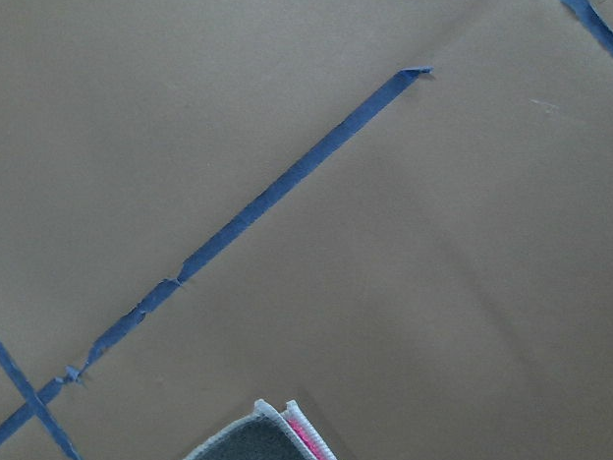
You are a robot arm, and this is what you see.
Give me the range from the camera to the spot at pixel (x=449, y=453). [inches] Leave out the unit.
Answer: 9.9
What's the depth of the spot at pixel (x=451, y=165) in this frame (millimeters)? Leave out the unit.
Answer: 249
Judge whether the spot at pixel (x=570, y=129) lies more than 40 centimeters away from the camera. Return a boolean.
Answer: false
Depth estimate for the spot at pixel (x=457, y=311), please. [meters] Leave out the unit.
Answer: 0.249
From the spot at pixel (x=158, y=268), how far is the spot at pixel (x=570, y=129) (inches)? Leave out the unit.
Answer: 9.7
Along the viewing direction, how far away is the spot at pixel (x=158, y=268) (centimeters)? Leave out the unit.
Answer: 28.1
